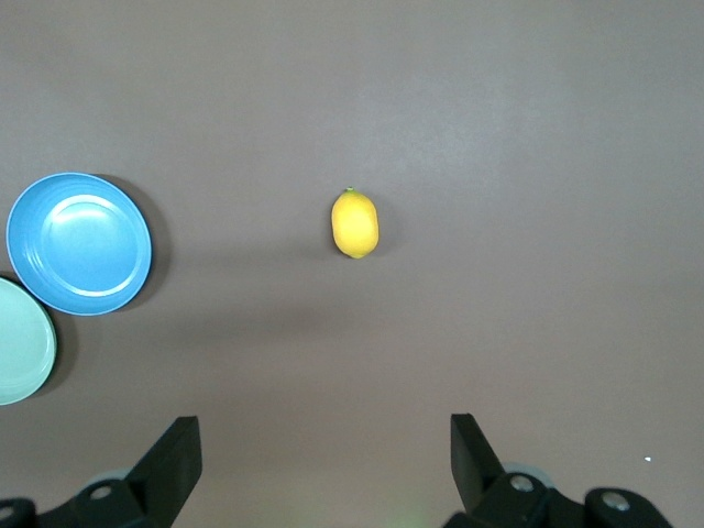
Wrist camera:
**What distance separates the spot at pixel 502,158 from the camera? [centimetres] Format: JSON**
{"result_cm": 57.0}

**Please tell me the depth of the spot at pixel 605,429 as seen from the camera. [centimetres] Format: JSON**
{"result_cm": 64.0}

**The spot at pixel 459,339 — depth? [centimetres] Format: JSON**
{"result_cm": 61.7}

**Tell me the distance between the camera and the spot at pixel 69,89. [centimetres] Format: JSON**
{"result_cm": 56.2}

